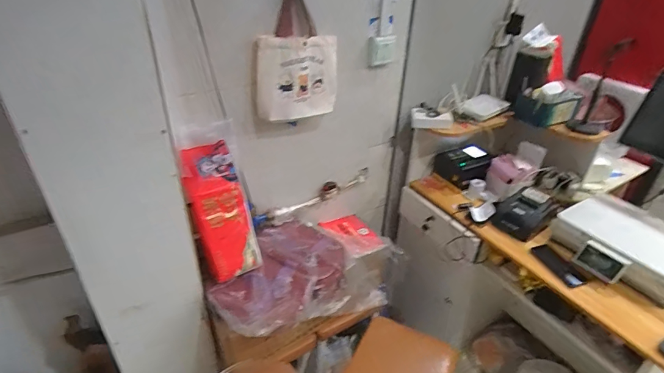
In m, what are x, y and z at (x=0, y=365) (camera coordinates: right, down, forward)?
(-0.853, 0.461, 1.017)

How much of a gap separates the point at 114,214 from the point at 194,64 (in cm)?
40.3

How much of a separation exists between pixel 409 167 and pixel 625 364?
88.2 centimetres

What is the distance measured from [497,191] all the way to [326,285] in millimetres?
711

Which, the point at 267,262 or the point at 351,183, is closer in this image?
the point at 267,262

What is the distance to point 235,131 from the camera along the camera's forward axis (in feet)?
3.560

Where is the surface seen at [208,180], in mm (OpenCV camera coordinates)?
(-326, -17, 1042)

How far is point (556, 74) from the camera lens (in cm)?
160.8

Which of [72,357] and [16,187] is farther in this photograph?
[72,357]

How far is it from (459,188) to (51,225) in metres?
1.257

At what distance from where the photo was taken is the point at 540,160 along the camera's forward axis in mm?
1429

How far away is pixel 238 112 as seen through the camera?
1.068 meters

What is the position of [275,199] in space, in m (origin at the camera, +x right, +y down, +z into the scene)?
(-0.186, 0.043, 1.302)

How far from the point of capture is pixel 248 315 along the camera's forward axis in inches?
39.92

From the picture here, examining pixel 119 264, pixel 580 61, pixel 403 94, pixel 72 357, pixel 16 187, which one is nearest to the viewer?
pixel 16 187

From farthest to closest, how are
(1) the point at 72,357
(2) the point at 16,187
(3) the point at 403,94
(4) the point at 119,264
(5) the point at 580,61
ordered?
(5) the point at 580,61, (3) the point at 403,94, (1) the point at 72,357, (4) the point at 119,264, (2) the point at 16,187

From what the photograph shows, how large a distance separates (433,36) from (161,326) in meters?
1.212

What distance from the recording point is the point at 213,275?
1.087 meters

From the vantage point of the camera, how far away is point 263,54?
995 millimetres

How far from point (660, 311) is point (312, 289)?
910 millimetres

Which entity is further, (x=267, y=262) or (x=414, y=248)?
(x=414, y=248)

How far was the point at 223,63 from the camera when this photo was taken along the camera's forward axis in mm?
1003

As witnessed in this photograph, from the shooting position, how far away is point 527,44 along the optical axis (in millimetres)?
1597
